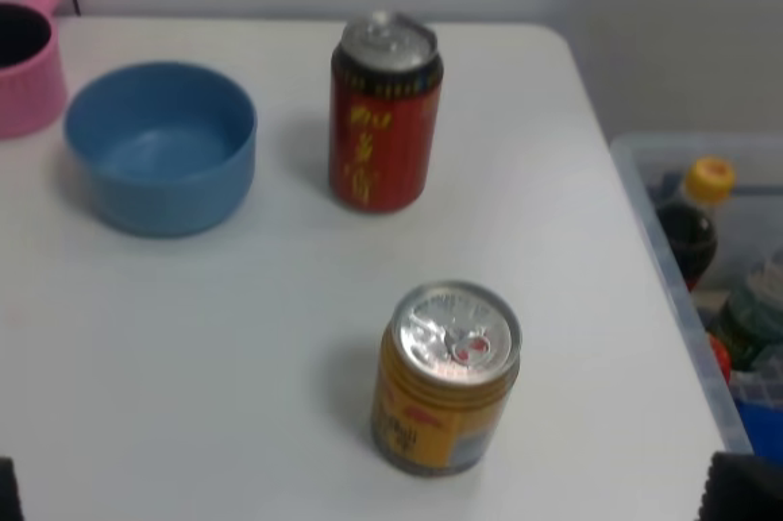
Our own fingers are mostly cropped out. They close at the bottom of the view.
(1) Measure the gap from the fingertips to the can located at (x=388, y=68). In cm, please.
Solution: 36.9 centimetres.
